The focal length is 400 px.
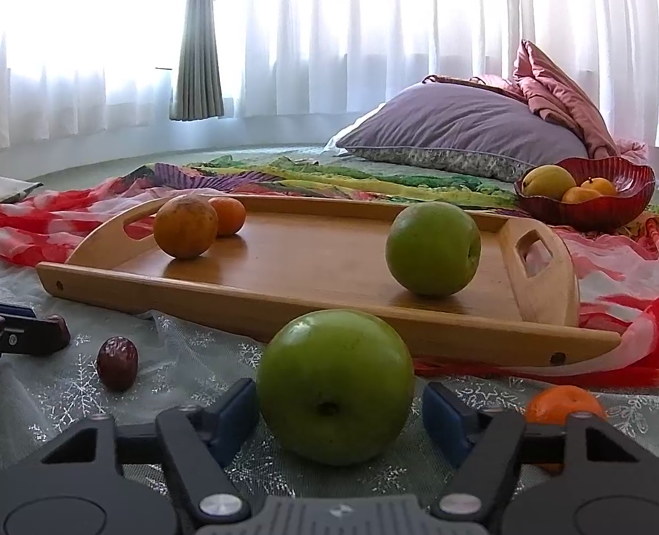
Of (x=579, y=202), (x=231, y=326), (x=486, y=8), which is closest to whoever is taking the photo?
(x=231, y=326)

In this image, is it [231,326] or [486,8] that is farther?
[486,8]

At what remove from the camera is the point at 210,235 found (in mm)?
306

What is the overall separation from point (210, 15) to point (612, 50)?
1763 mm

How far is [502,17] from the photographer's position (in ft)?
4.408

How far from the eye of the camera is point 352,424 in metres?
0.110

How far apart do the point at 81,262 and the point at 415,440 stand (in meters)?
0.271

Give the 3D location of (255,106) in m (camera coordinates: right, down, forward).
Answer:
(-0.349, -0.763, 1.817)

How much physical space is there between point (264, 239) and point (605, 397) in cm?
29.6

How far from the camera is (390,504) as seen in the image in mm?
55

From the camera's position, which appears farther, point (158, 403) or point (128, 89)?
point (128, 89)

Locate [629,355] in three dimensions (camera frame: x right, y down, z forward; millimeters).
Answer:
(148, 42, 160)

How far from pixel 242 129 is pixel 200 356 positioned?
1.868 m

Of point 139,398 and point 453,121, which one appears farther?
point 453,121

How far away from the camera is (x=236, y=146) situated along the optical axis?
1864mm

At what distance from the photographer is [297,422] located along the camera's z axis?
11.3 cm

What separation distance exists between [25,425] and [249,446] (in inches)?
4.23

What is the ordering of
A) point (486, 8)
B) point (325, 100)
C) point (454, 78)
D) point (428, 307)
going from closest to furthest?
point (428, 307), point (454, 78), point (486, 8), point (325, 100)

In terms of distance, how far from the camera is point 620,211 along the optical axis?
421mm

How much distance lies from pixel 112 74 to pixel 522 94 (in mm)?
1487

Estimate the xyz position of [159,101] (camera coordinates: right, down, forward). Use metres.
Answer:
(-0.776, -0.763, 1.658)

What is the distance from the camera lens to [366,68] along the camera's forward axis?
161.8cm

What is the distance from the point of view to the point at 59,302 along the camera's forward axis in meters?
0.251
